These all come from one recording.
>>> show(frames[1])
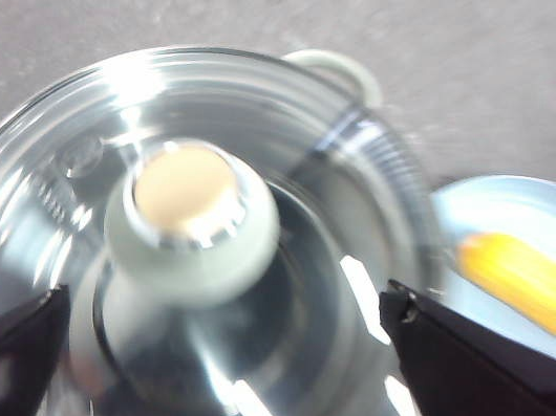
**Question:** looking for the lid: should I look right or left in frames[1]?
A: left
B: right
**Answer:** A: left

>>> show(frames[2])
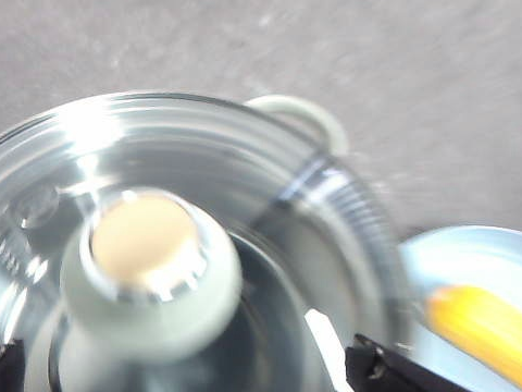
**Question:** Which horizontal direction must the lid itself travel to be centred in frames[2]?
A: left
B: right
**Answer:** B: right

